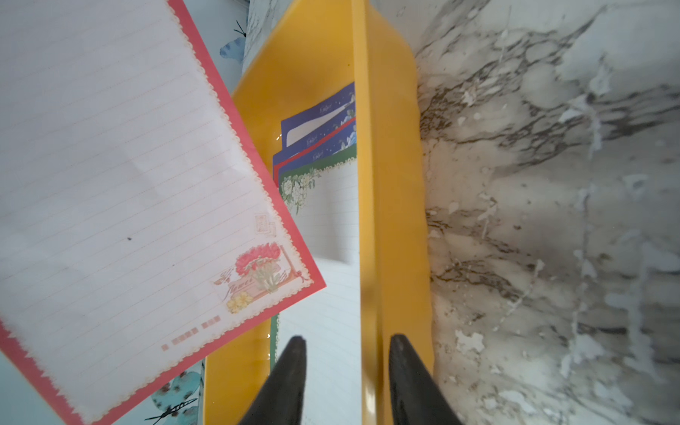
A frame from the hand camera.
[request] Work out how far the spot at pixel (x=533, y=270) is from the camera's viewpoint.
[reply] 118 mm
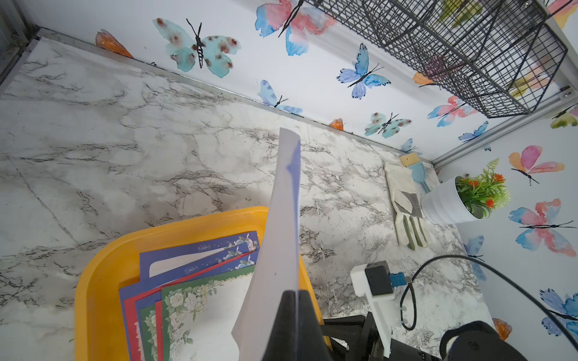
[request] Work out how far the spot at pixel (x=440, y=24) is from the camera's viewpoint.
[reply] 385 mm
